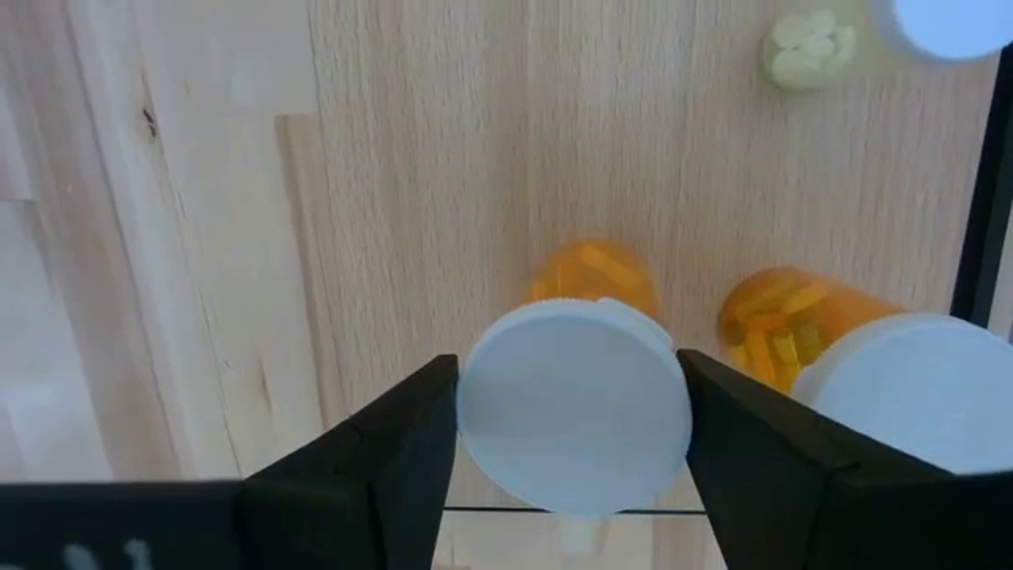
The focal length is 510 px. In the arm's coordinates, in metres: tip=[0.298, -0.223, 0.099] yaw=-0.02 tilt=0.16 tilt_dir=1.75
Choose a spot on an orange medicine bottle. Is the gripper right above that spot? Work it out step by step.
Orange medicine bottle: at (589, 277)
Going straight down, the gripper lands at: (561, 375)
Gap right in the picture ≈ 0.012 m
Gap up in the picture ≈ 0.012 m
Picture right, in the arm's axes = (cos(yaw), sin(yaw)) = (cos(-0.02), sin(-0.02)) = (1.000, -0.020)
Picture up, in the arm's axes = (-sin(yaw), cos(yaw)) = (0.020, 1.000)
Move = gap right × picture right + gap up × picture up = 0.012 × (1.000, -0.020) + 0.012 × (0.020, 1.000) = (0.012, 0.012) m
Target = tip + move = (0.298, -0.223) + (0.012, 0.012) = (0.310, -0.211) m
Distance to move = √(0.012² + 0.012²) = 0.017 m
Lined up (within 0.02 m)? 0.017 < 0.02, so yes
